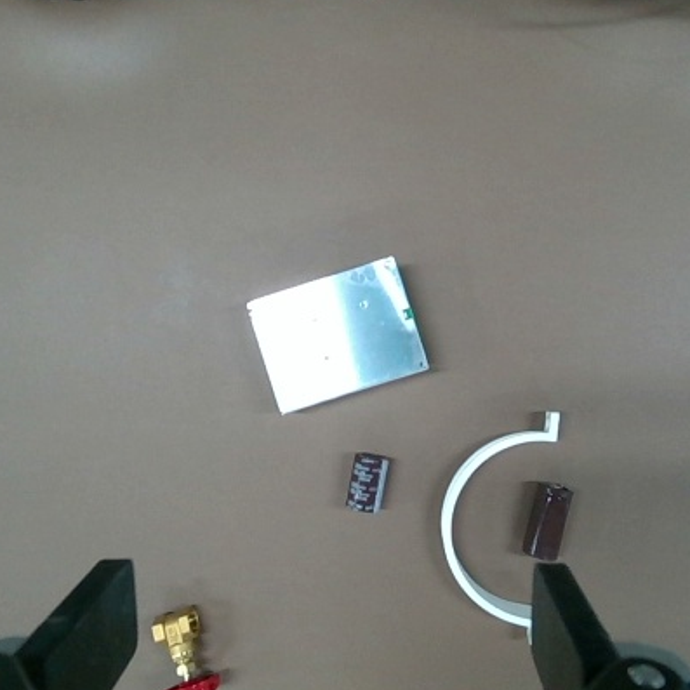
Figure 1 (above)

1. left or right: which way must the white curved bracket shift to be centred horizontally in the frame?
Left.
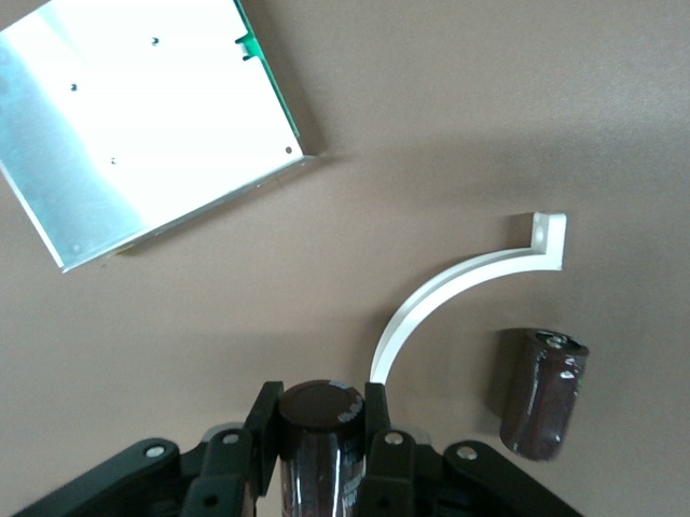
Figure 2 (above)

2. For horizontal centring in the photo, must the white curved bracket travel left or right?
Left.
